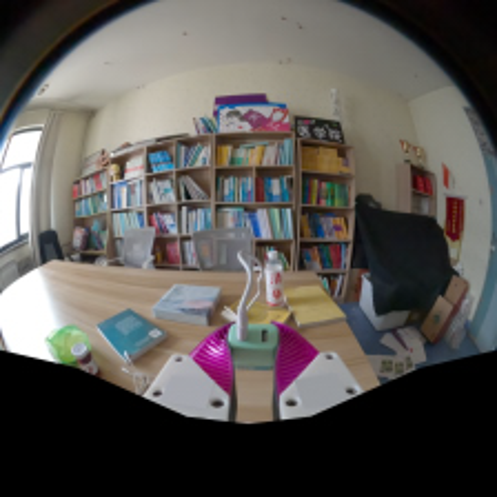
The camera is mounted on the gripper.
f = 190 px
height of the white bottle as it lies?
Its top is 20.4 cm up.
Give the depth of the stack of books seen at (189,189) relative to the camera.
That's 183.7 cm.
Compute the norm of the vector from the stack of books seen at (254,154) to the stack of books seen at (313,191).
70.7 cm
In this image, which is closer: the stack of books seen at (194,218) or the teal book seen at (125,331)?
I'd say the teal book.
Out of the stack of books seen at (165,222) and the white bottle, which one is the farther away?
That would be the stack of books.
